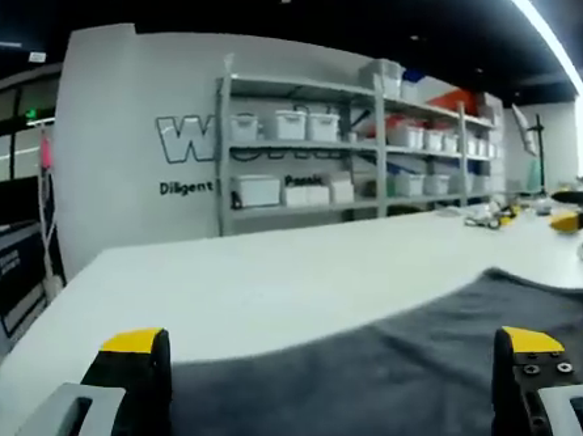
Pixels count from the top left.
which one is more distant the white table at (270, 279) or the dark grey terry towel at (402, 369)
Use a full sentence. Checking the white table at (270, 279) against the dark grey terry towel at (402, 369), the farther from the camera turns out to be the white table.
How long would a straight line from the dark grey terry towel at (402, 369) to the white table at (270, 279) be? Use a full sentence. The segment joining the dark grey terry towel at (402, 369) and the white table at (270, 279) has a length of 0.38 m.
For this image, determine the depth of pixel (380, 193). Use a full sentence. The distance from the camera to pixel (380, 193) is 2.64 m.
